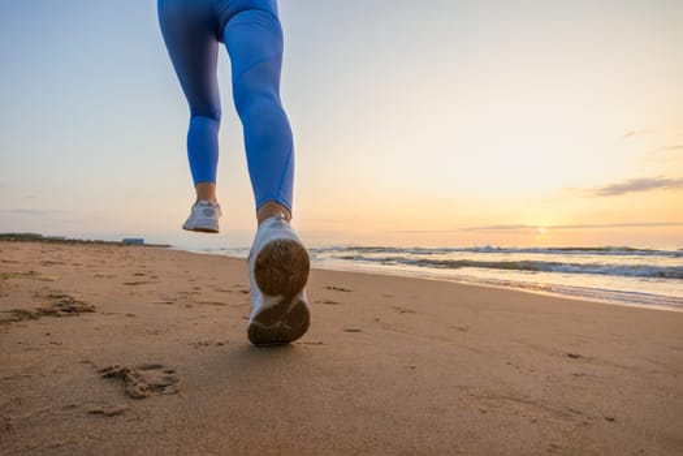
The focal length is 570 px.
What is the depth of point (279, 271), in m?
0.853
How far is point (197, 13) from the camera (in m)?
1.106
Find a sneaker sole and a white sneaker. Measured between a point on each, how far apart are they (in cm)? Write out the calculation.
Sneaker sole: pixel (280, 323), depth ≈ 94.4 cm
White sneaker: pixel (277, 284), depth ≈ 86.9 cm
Difference across the image ≈ 7.3 cm
Depth difference = 94.4 - 86.9 = 7.5 cm
Straight-line distance = √(difference across the image² + depth difference²) = √(7.3² + 7.5²) = 10.5 cm
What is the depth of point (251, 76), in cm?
100.9
